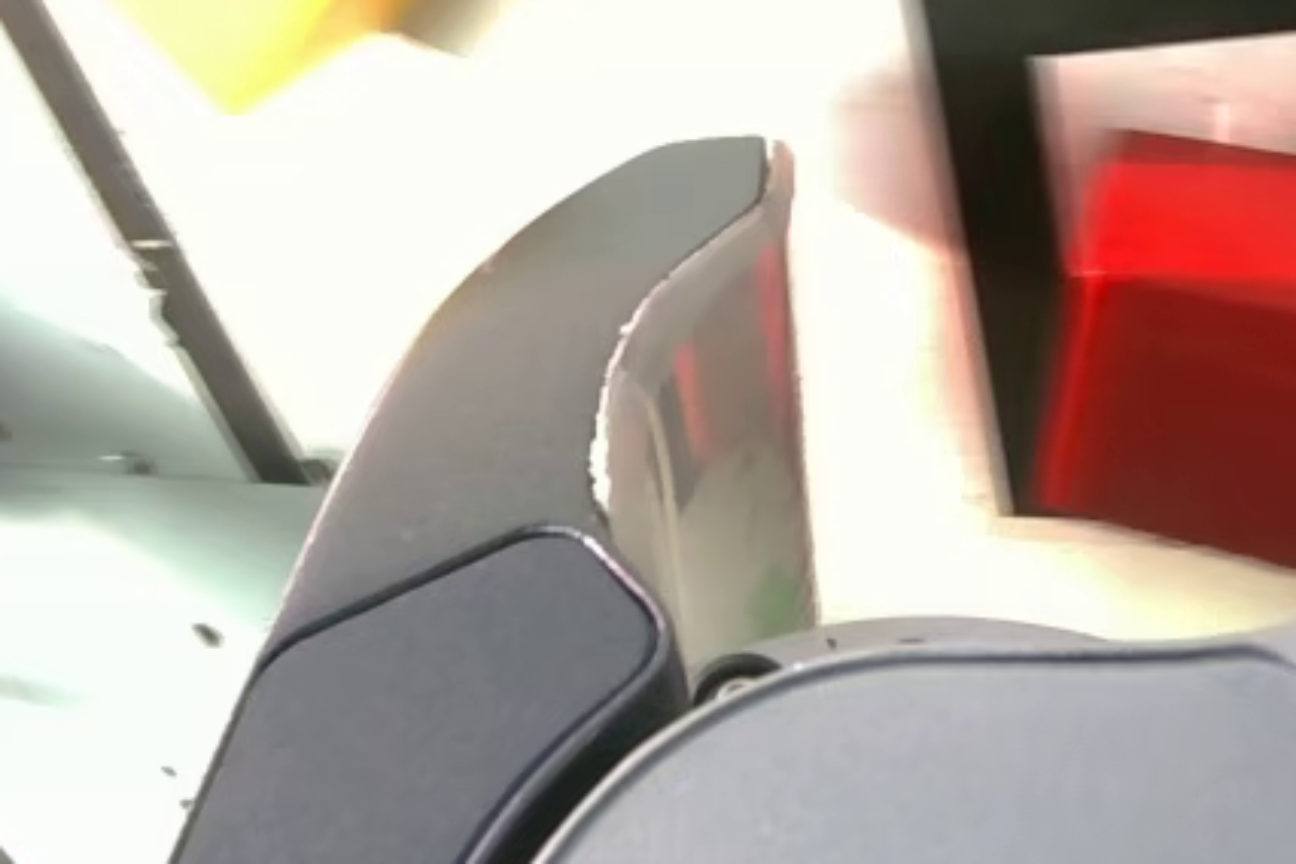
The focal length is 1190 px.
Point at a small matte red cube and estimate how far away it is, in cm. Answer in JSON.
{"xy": [1248, 314], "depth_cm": 13.7}
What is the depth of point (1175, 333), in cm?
14.1
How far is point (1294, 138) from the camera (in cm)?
16.5
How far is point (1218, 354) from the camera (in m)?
0.141
